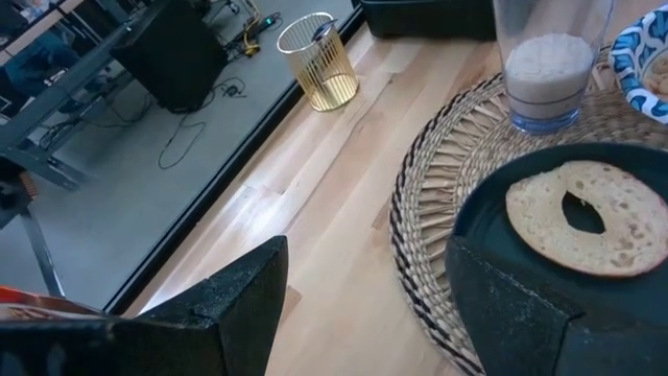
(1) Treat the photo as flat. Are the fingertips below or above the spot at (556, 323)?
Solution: Above
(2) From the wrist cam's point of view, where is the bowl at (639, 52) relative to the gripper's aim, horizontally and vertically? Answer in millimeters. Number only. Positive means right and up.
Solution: +265, +70
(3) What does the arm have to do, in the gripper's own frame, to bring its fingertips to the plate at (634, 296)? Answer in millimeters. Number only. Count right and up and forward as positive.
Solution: +190, -88, +93
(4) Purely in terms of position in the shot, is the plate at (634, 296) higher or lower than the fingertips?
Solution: Lower
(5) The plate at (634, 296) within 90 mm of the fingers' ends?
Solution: No
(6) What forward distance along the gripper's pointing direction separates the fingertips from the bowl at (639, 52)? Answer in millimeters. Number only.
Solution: 236
